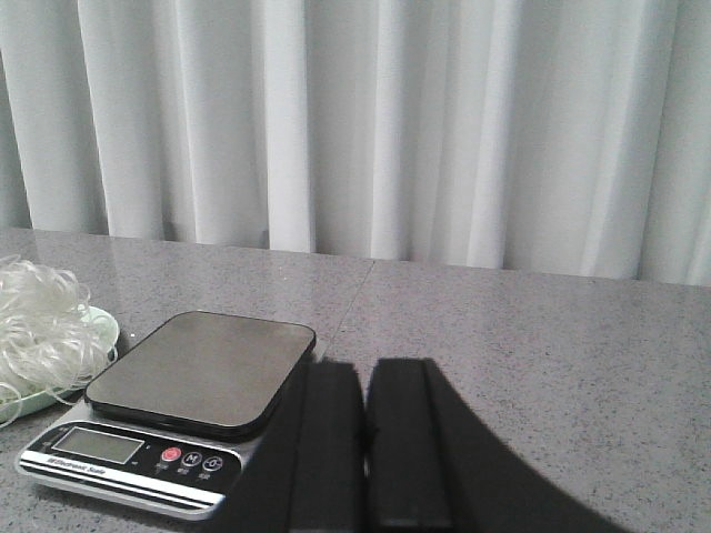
Operator: Give a pixel on the scale, and its distance along the optical axis in cm.
Robot: (201, 368), 42 cm
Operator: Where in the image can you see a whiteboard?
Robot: There isn't a whiteboard in this view.
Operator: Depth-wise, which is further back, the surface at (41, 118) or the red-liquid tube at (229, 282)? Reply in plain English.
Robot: No red-liquid tube in view, so I can't say.
Operator: Which of the surface at (286, 403) or the surface at (490, 282) is the shorter distance from the camera? Reply in plain English.
Robot: Comparing how far the surface at (286, 403) and the surface at (490, 282) are from the camera, the nearer is the surface at (286, 403).
